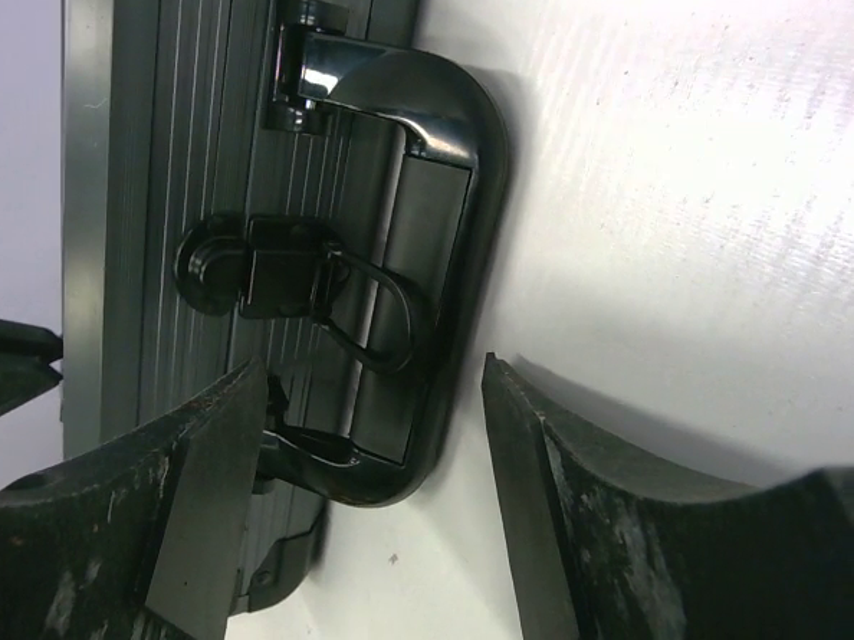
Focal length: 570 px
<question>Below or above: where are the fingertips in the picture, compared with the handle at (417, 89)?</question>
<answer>In the picture, the fingertips are below the handle at (417, 89).</answer>
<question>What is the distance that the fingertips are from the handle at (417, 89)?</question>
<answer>Measured from the fingertips, the handle at (417, 89) is 73mm away.</answer>
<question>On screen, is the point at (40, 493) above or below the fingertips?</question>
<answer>In the photo, the point at (40, 493) is below the fingertips.</answer>
